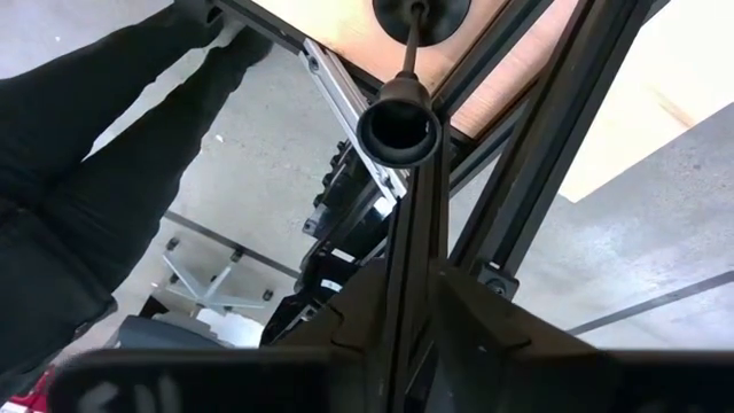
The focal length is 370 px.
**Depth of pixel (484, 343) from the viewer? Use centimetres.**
Around 6.6 cm.

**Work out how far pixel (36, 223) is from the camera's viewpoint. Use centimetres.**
About 52.1 cm.

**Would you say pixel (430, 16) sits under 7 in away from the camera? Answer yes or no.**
no

